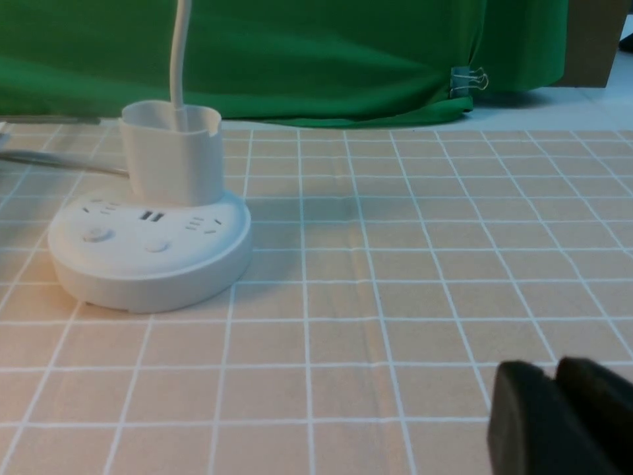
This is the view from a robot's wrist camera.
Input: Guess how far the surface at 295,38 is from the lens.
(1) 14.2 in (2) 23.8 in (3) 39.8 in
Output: 2
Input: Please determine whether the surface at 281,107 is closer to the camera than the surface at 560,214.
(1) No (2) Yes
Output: 1
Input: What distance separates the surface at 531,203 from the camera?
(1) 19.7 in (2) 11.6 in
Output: 1
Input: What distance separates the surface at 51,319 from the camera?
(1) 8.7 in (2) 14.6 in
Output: 2
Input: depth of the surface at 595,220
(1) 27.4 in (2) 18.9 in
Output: 2
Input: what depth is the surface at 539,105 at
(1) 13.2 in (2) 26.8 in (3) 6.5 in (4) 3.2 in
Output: 2
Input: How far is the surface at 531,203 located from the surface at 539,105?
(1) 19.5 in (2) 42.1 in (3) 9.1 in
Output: 3
